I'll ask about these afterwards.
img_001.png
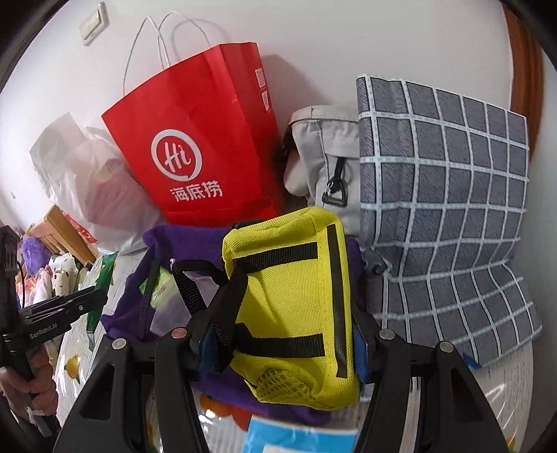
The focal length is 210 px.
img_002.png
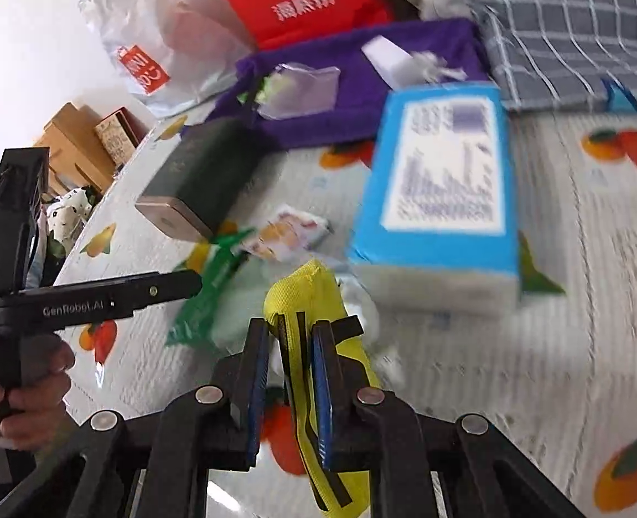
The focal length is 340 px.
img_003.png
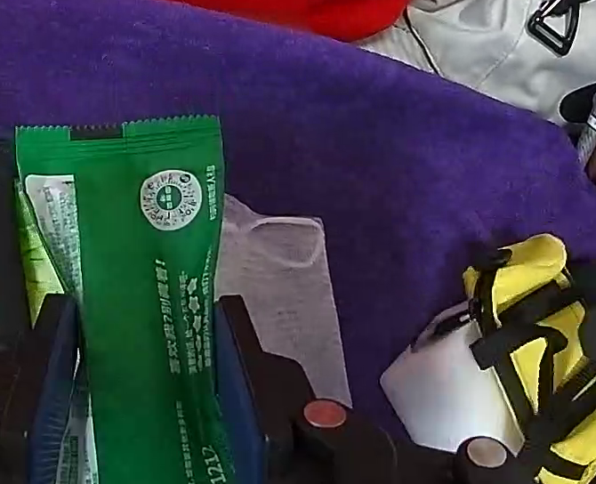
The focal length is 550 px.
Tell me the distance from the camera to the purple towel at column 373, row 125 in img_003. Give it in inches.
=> 9.5 inches
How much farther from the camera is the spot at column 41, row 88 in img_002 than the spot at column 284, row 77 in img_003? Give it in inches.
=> 21.5 inches
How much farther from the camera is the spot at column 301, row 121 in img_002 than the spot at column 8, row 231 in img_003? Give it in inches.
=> 7.1 inches
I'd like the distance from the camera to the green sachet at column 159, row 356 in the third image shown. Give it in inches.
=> 4.5 inches
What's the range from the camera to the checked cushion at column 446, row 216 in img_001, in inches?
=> 6.9 inches
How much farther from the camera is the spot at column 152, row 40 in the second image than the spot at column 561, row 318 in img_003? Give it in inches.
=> 8.6 inches
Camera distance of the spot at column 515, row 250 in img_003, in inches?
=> 8.1 inches
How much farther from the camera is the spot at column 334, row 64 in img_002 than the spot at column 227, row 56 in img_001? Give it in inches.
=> 10.2 inches
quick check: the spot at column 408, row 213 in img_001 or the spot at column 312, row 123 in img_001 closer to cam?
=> The spot at column 408, row 213 in img_001
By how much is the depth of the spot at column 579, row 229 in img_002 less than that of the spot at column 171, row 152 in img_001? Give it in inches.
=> 2.6 inches
